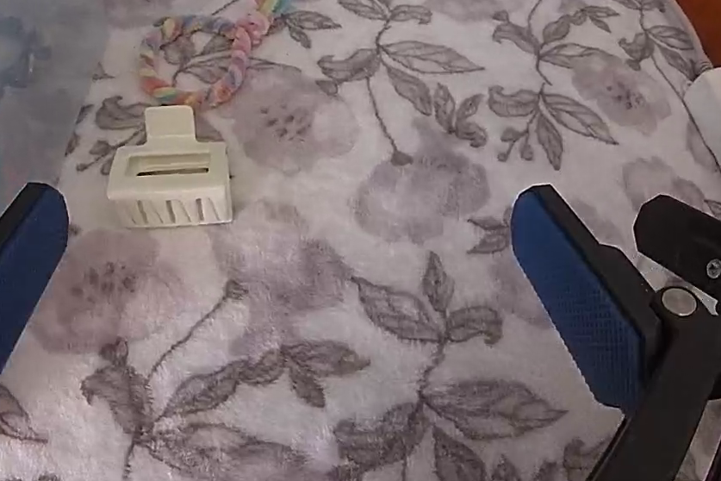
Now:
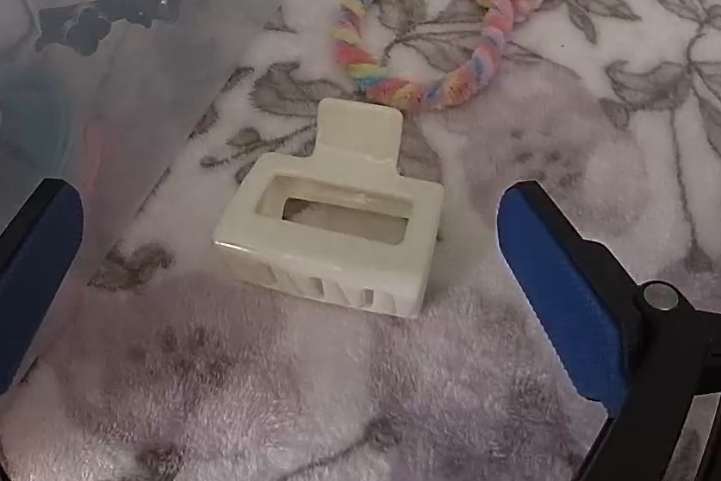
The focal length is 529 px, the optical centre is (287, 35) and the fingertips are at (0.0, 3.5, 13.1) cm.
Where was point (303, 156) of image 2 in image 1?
[142, 144]
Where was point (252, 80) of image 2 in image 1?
[94, 112]
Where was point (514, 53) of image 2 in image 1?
[255, 64]
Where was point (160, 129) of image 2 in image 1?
[45, 154]
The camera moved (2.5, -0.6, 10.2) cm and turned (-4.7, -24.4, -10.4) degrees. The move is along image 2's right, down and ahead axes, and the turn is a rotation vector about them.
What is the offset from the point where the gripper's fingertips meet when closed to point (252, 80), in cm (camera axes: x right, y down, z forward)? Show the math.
Same point in image 1: (94, 112)
Lens distortion: too large to triangulate
Depth ≈ 18.3 cm
Right of the camera = (x - centre x) × depth / focal length = (252 - 287) × 18.3 / 529 = -1.2 cm
Down from the camera = (y - centre y) × depth / focal length = (80 - 35) × 18.3 / 529 = 1.6 cm
From the fingertips = (right, down, depth) - fingertips = (-1.2, 1.6, 18.3) - (0.0, 3.5, 13.1) = (-1.2, -1.9, 5.2) cm
Between the fingers? no
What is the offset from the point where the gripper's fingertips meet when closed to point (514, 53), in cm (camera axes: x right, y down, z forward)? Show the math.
Same point in image 1: (255, 64)
Lens distortion: too large to triangulate
Depth ≈ 17.2 cm
Right of the camera ≈ 7.9 cm
Down from the camera ≈ 0.6 cm
From the fingertips = (right, down, depth) - fingertips = (7.9, 0.6, 17.2) - (0.0, 3.5, 13.1) = (7.9, -2.9, 4.1) cm
Between the fingers? no
